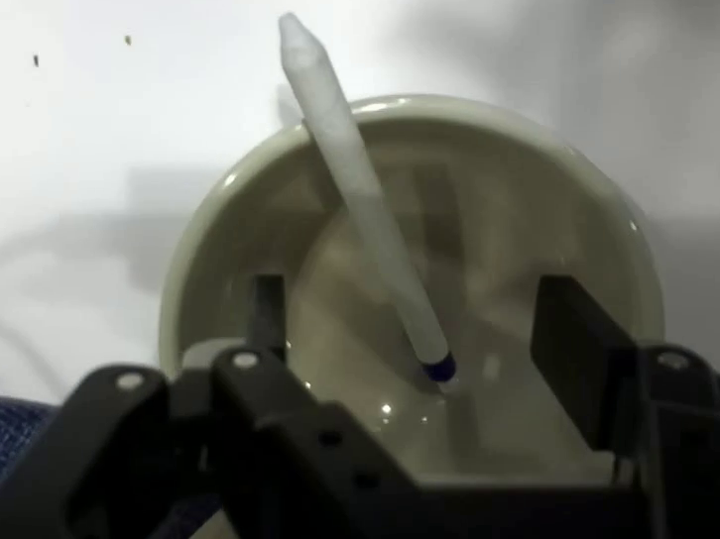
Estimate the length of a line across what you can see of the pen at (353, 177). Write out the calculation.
True span ≈ 13.5 cm
Opposite edges: (285, 15), (442, 388)
Span in the image = √((442 − 285)² + (388 − 15)²) = 405 px
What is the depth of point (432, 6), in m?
0.227
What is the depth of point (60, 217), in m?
0.246
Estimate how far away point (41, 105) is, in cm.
23.9
